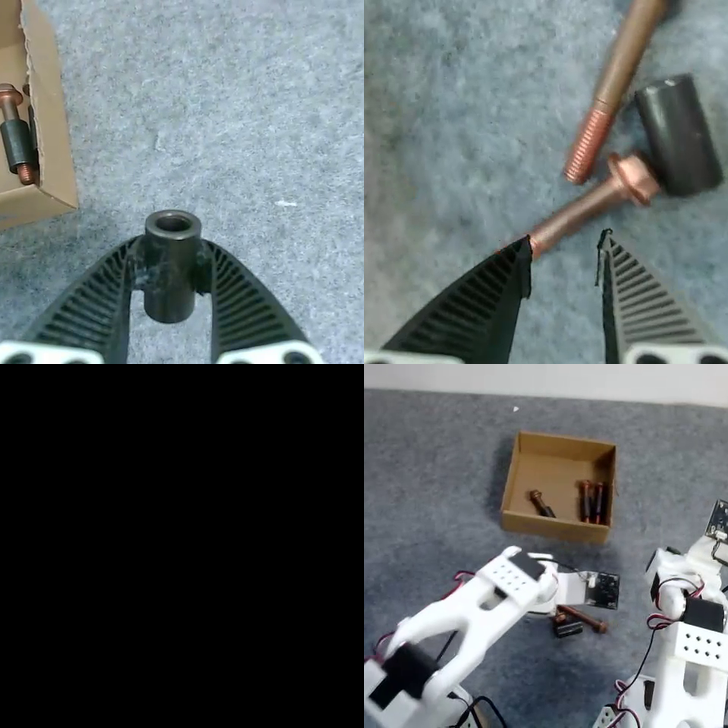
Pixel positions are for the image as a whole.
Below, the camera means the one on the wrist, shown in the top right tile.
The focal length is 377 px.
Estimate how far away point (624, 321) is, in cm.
8.6
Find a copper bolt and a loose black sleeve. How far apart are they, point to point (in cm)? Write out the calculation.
Copper bolt: at (600, 200), depth: about 12.7 cm
Loose black sleeve: at (678, 136), depth: about 11.1 cm
Gap in the image plane: about 2.8 cm
Depth gap = 12.7 - 11.1 = 1.6 cm
Distance = sqrt(gap in the image plane^2 + depth gap^2) = sqrt(2.8^2 + 1.6^2) = 3.2 cm
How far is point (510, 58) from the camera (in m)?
0.127
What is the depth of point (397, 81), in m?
0.137
